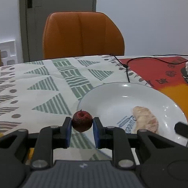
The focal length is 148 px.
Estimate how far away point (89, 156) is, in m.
0.206
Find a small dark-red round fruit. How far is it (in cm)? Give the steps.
Location: (82, 121)
Edges: (80, 132), (84, 110)
Span in the image = sqrt((84 - 80)**2 + (132 - 110)**2) = 22 px
True span ~ 2.3 cm
Distance from the camera = focal length * true span / span in the image = 148 * 2.3 / 22 = 15.5 cm
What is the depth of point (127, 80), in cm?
40.4
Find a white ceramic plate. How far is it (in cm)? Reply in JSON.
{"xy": [124, 100], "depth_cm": 30.6}
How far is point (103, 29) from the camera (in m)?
0.801
